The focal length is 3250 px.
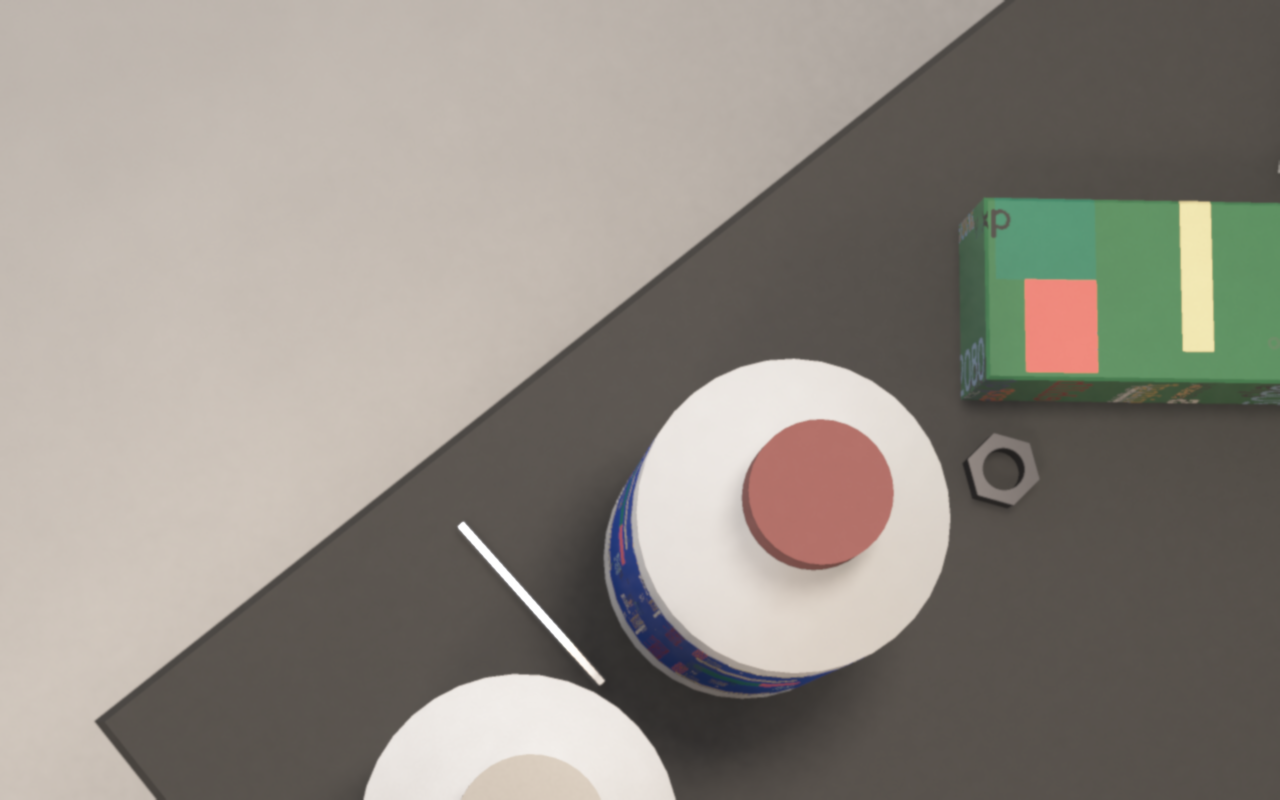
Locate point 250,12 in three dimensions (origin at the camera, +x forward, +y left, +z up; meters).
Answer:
(1.742, 0.208, 0.207)

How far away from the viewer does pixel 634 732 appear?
2.245 feet

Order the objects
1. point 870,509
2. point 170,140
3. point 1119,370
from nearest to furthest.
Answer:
point 870,509, point 1119,370, point 170,140

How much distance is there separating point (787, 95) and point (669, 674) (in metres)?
0.992

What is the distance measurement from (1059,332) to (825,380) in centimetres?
10.0

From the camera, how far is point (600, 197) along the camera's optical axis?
1743 millimetres

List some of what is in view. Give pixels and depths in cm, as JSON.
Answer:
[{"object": "bottle", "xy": [777, 530], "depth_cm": 66.4}]

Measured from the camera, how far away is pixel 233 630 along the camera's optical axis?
795 millimetres

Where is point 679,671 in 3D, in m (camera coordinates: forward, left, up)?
(0.778, -0.009, -0.065)

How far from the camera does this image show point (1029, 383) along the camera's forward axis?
31.09 inches

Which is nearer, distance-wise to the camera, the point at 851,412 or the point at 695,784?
the point at 851,412

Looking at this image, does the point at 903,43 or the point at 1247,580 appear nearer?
the point at 1247,580

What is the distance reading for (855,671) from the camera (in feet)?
2.643

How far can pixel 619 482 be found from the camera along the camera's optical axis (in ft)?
2.650

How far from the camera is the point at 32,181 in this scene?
67.68 inches

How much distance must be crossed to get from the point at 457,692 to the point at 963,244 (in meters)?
0.205

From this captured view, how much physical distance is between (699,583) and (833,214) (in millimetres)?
157

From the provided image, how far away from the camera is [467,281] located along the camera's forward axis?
1730 millimetres
